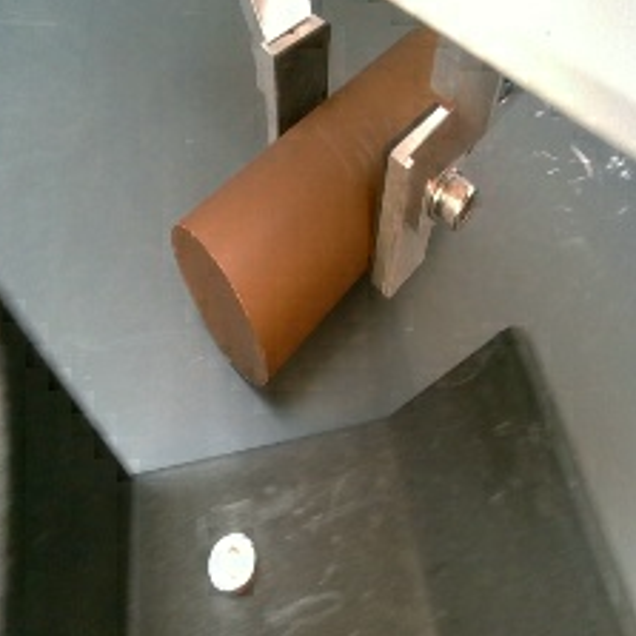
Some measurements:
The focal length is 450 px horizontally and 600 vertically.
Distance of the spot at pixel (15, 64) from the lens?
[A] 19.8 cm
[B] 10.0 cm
[A]
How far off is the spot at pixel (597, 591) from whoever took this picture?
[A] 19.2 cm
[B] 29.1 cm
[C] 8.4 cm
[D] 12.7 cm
[C]
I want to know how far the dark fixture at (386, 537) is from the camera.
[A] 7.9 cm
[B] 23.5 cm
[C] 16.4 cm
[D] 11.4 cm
[D]
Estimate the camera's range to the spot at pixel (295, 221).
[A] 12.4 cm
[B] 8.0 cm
[A]
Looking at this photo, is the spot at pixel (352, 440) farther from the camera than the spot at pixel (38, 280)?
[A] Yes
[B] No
[B]
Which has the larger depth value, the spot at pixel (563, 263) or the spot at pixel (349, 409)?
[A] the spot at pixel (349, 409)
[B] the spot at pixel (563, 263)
[B]
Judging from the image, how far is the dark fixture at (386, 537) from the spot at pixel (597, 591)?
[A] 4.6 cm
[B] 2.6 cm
[A]
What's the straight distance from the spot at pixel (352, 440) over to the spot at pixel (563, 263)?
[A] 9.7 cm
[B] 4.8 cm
[A]
